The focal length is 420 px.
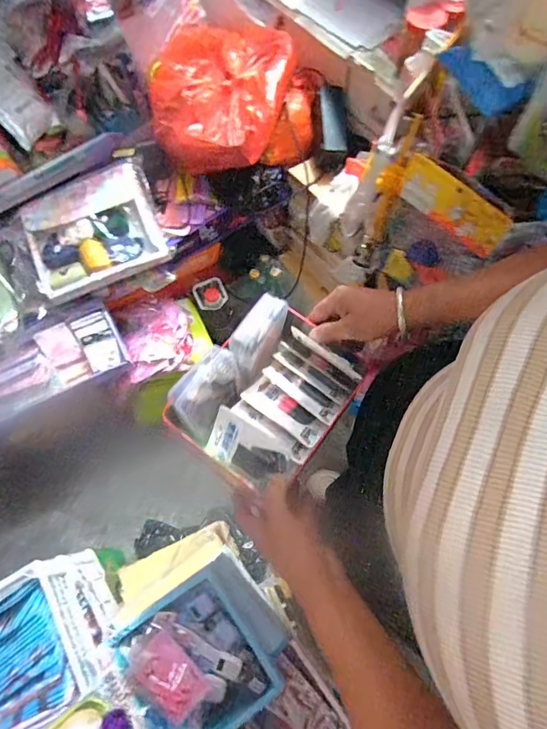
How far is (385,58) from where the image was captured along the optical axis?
852 mm

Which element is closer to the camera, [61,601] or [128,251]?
[61,601]

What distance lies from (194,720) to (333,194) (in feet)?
3.318

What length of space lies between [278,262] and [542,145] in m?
0.824

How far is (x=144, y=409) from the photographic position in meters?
1.122

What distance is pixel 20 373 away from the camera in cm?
97.4

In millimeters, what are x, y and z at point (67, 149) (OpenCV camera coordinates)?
(-488, -509, 991)

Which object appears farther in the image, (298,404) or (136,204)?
(136,204)

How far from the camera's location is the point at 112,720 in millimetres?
445

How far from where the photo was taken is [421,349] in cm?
44.5

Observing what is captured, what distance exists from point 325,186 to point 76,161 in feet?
1.960

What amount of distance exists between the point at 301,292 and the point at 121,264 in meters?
0.512

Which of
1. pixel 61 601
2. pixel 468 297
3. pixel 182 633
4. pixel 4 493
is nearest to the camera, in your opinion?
pixel 468 297

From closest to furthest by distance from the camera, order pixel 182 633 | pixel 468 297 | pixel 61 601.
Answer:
pixel 468 297, pixel 182 633, pixel 61 601

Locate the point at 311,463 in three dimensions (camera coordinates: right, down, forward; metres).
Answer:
(0.041, 0.105, 0.447)

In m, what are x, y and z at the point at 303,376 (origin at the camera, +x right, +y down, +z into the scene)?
(0.035, 0.014, 0.493)

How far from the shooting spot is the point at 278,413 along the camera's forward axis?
1.544 feet

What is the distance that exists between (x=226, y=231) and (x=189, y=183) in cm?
15.2

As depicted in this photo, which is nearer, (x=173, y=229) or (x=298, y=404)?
(x=298, y=404)

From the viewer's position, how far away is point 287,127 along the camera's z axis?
0.957m

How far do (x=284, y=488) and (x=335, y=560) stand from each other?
0.083 m

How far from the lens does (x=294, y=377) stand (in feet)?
1.620

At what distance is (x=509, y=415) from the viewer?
0.196m
